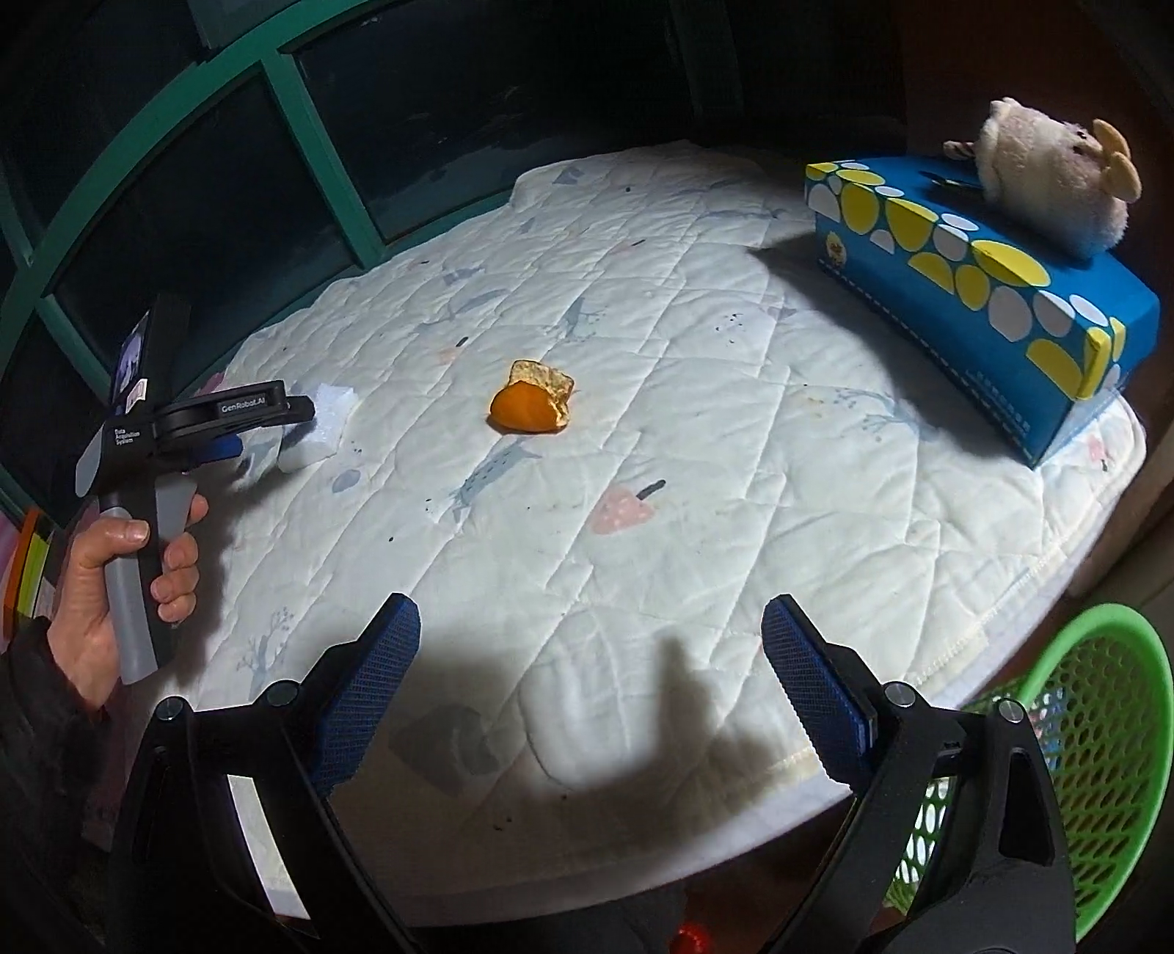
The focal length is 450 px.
width across the orange peel (centimeters): 4
the orange peel camera depth (centimeters): 24
